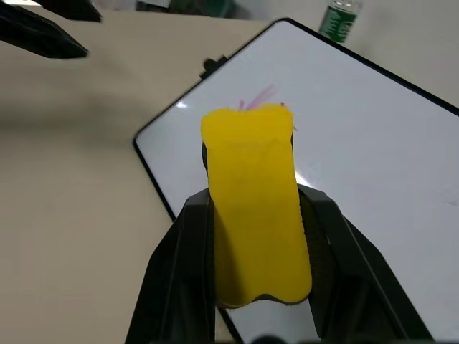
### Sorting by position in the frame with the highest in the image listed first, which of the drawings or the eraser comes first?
the drawings

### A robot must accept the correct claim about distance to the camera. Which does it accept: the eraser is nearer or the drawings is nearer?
the eraser is nearer

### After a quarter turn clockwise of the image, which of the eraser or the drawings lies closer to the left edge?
the eraser

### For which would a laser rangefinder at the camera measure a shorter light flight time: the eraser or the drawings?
the eraser

